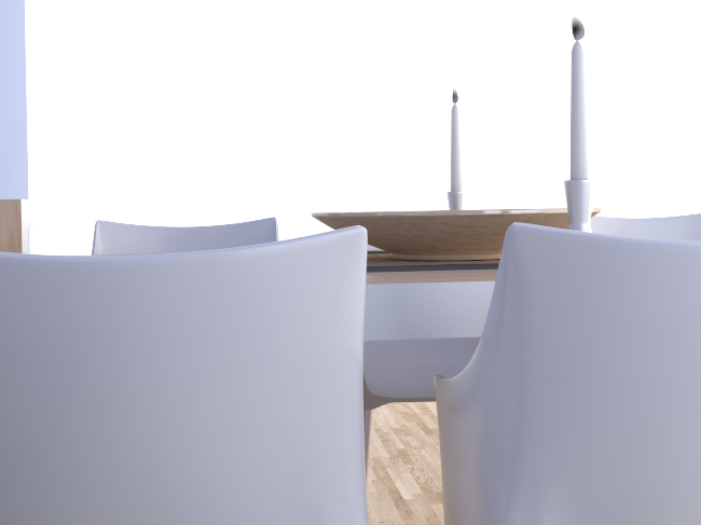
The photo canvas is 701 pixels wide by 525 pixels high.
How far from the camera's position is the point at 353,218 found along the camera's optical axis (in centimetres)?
149

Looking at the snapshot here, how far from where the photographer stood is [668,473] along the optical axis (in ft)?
3.03

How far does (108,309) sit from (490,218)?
74 centimetres

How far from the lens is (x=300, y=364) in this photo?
2.89ft

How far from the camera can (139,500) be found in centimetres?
86

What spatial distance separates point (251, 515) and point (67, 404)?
20cm

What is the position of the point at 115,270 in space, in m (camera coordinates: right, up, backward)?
(-0.20, -0.01, -0.81)

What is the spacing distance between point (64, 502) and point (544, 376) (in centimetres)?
46

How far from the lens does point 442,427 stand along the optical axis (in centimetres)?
122

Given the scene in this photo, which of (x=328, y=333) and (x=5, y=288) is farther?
(x=328, y=333)

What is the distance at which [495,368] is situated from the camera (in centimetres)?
97

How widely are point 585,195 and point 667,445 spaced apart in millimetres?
445

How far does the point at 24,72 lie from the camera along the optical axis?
399 centimetres

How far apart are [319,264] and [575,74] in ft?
1.91

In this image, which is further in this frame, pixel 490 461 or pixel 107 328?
pixel 490 461

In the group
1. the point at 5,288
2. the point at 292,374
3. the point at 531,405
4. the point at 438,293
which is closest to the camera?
the point at 5,288

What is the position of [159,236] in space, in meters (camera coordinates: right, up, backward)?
(-0.48, 0.06, -2.37)

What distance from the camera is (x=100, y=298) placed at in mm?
812

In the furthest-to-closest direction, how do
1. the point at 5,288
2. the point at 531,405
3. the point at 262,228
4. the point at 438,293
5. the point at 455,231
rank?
the point at 262,228 → the point at 455,231 → the point at 438,293 → the point at 531,405 → the point at 5,288

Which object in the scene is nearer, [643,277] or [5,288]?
[5,288]

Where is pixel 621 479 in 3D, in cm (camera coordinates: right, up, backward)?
(26, -21, -93)

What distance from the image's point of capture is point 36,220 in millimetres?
2081

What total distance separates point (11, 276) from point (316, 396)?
293 mm
